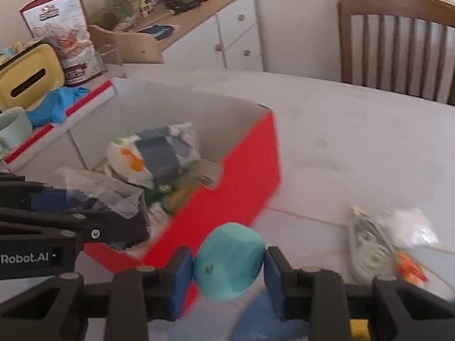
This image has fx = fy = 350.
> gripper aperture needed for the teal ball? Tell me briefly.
The teal ball has a width of 2.6 centimetres.
